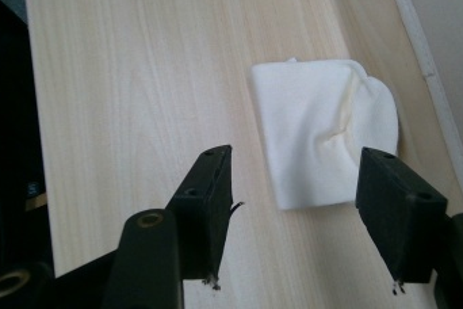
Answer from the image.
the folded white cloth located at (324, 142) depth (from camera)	177 millimeters
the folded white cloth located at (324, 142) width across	79 millimeters
